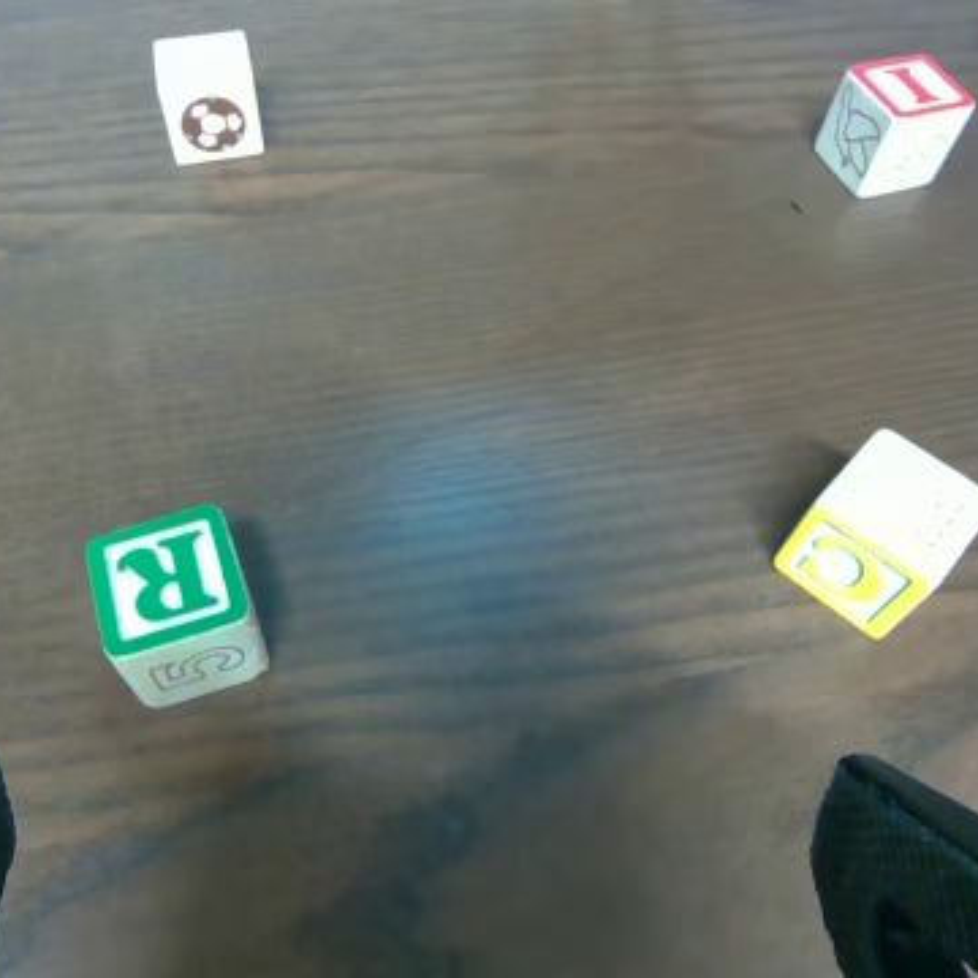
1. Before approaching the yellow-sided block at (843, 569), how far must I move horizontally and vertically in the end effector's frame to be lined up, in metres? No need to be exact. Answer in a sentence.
The sideways and vertical offset from the gripper's axis to the yellow-sided block at (843, 569) is 0.10 m right and 0.03 m down.
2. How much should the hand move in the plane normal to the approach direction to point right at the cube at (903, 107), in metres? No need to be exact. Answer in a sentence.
Aligning the claw with the cube at (903, 107) in the tool frame takes 0.15 m right and 0.06 m up.
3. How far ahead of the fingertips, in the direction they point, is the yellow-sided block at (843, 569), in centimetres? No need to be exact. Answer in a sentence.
For the fingertips to be even with the yellow-sided block at (843, 569), the arm must advance 10 cm.
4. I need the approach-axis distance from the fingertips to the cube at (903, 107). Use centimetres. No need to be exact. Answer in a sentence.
In the gripper's forward direction, the gap from the tips to the cube at (903, 107) measures 22 cm.
